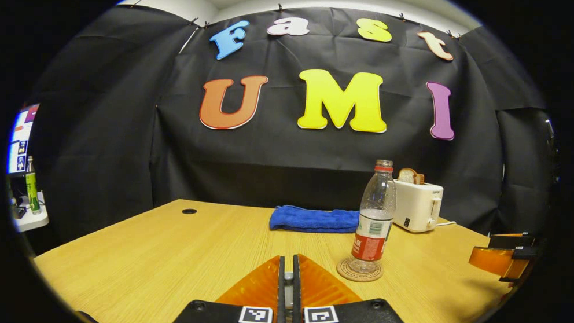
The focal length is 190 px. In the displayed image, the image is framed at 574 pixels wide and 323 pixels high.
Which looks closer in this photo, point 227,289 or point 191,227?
point 227,289

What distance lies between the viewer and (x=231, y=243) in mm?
353

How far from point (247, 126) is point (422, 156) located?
27.97 inches

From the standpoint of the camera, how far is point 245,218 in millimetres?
542

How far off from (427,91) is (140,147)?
1.323m

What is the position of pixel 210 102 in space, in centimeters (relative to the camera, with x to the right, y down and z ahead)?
(-34.4, -31.0, 75.2)

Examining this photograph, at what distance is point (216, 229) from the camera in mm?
425

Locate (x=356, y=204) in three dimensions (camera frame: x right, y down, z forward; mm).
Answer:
(261, 178, 637)

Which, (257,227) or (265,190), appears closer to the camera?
(257,227)

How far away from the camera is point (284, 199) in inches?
26.35

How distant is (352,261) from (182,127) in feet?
2.778

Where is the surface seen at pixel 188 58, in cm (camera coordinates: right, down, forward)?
(-55.3, -68.7, 79.2)

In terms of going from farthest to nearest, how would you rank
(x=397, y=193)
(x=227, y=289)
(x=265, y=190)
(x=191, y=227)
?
(x=265, y=190), (x=397, y=193), (x=191, y=227), (x=227, y=289)

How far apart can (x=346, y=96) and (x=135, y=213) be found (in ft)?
3.501

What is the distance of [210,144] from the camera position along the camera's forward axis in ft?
2.357

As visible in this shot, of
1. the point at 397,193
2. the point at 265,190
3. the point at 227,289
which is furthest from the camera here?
the point at 265,190

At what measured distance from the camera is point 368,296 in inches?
7.13

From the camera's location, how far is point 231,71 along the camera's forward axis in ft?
2.533

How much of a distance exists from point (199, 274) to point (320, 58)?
0.923 metres

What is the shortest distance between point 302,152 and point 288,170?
0.295 ft

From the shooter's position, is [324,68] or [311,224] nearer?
[311,224]

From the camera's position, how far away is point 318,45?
715mm

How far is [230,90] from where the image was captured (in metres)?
0.753
